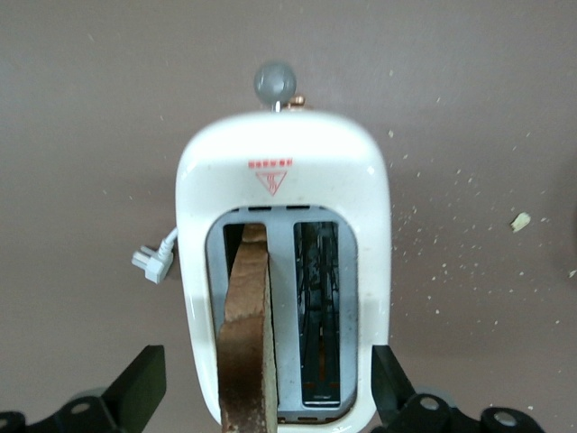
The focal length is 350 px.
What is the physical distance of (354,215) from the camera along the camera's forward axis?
0.636 ft

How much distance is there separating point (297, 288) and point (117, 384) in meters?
0.117

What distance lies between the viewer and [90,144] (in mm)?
359

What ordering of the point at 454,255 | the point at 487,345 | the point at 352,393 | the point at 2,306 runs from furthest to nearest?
the point at 2,306 → the point at 487,345 → the point at 454,255 → the point at 352,393

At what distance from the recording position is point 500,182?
1.113ft

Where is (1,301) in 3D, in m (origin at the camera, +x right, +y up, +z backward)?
(-0.349, -0.098, -0.417)

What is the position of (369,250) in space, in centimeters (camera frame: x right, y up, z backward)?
(4.4, -1.7, -19.9)

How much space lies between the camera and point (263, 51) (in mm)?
325

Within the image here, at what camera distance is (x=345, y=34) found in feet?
1.038

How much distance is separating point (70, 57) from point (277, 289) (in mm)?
315

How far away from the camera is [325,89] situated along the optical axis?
330 mm

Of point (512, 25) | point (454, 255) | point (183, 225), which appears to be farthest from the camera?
point (454, 255)

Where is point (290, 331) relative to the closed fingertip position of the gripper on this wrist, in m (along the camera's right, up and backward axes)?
(0.010, -0.009, -0.058)

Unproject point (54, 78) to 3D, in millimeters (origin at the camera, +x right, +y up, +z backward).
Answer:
(-236, 141, -345)

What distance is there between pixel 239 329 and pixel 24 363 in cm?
44.4

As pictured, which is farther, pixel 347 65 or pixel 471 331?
pixel 471 331

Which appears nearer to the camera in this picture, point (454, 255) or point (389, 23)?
point (389, 23)

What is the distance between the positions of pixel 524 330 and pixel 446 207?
0.167 meters

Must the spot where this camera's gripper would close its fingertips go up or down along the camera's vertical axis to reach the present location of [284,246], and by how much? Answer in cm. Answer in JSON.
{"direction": "up", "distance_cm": 4.7}

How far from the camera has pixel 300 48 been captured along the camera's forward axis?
1.058 ft

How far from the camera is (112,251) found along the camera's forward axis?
388mm

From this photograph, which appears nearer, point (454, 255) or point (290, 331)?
point (290, 331)

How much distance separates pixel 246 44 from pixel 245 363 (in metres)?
0.288

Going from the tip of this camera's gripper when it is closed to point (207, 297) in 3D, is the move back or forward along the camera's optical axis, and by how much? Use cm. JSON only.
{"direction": "forward", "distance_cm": 5.0}

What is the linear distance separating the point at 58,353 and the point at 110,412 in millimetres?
412

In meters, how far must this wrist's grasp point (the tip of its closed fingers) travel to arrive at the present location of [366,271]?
0.073

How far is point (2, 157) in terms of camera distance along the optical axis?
1.213 feet
